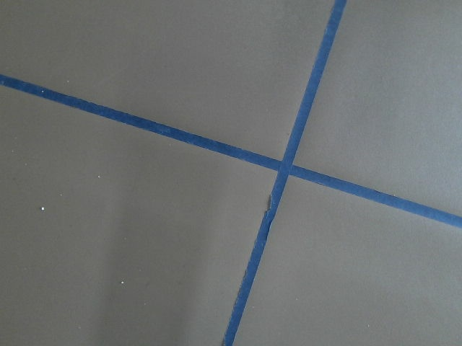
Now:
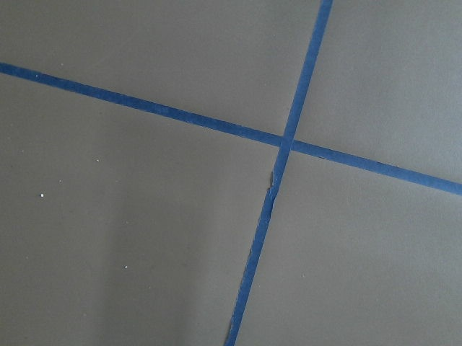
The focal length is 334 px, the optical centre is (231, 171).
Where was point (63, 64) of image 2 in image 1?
[69, 81]
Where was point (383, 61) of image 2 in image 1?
[384, 92]
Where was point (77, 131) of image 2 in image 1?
[80, 147]
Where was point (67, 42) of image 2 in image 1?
[74, 59]
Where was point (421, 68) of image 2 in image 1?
[421, 100]
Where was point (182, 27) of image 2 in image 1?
[187, 49]
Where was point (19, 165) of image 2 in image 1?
[22, 178]
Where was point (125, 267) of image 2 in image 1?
[122, 282]
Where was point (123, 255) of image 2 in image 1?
[120, 271]
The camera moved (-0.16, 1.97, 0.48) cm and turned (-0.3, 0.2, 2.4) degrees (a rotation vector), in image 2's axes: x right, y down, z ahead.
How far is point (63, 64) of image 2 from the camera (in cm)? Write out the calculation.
Same point in image 1: (69, 81)
Lens distortion: small
With the camera's turn undone = (69, 81) rotated by (0.3, -0.2, -2.4) degrees = (64, 86)
Parallax in y = 86 - 64 = 22 px
Pixels from centre = 86 - 171 = -85 px
Depth = (focal length · move down - pixels from centre · move ahead) / parallax = (334 · 1.97 - (-85) · 0.48) / 22 = (657.98 - (-40.8)) / 22 = 698.78 / 22 = 31.8 cm
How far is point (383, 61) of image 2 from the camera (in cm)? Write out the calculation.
Same point in image 1: (384, 92)
Lens distortion: small
With the camera's turn undone = (384, 92) rotated by (0.3, -0.2, -2.4) degrees = (379, 84)
Parallax in y = 84 - 61 = 23 px
Pixels from centre = 84 - 171 = -87 px
Depth = (focal length · move down - pixels from centre · move ahead) / parallax = (334 · 1.97 - (-87) · 0.48) / 23 = (657.98 - (-41.76)) / 23 = 699.74 / 23 = 30.4 cm
